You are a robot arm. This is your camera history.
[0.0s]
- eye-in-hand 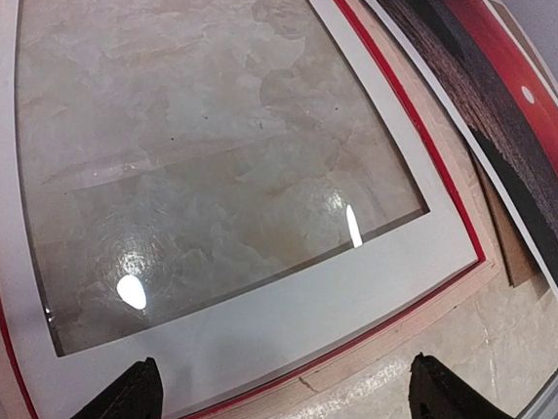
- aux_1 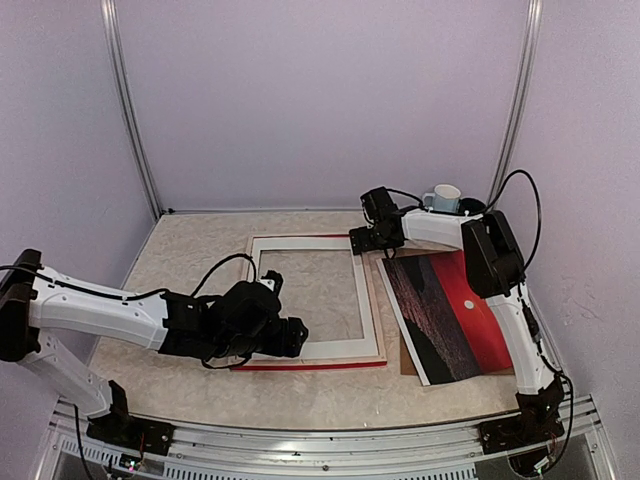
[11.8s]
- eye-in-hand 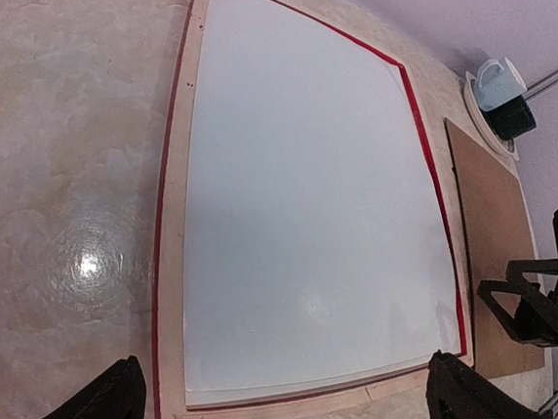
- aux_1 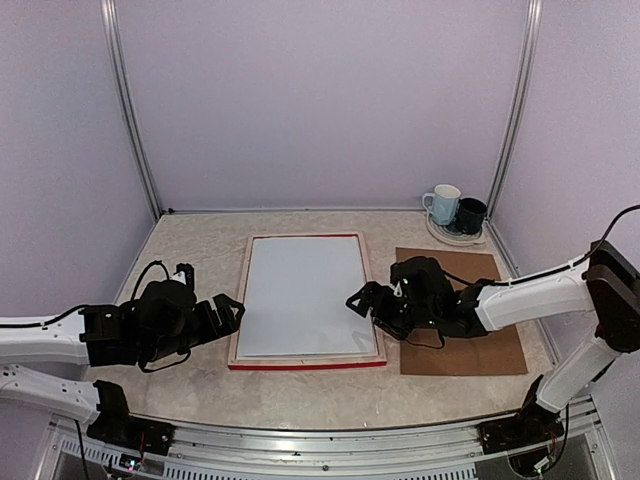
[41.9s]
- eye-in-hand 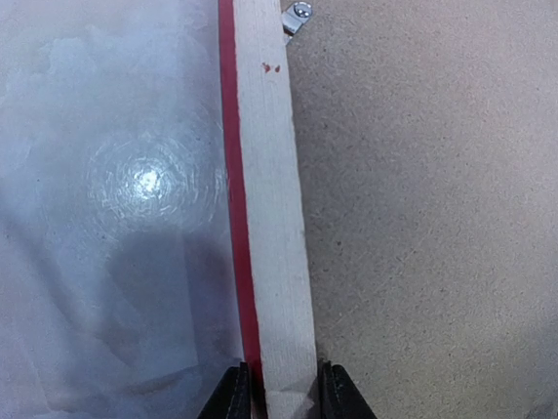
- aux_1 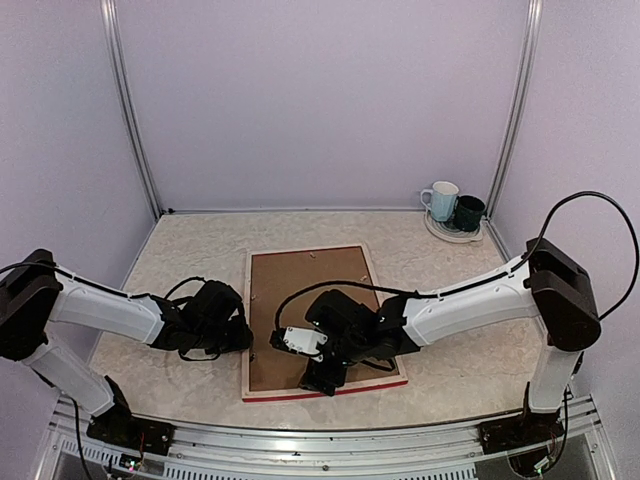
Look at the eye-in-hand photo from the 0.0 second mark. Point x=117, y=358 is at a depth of 15.7 centimeters.
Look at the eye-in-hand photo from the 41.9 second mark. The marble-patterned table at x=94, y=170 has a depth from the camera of 9.0 centimeters.
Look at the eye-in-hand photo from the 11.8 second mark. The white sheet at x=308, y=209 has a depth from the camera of 29.2 centimeters.
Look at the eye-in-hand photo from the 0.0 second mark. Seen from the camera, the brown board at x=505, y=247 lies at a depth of 25.3 centimeters.
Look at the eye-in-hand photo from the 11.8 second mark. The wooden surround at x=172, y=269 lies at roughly 20.3 centimeters from the camera.
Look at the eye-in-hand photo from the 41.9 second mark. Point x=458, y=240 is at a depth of 11.7 centimeters.
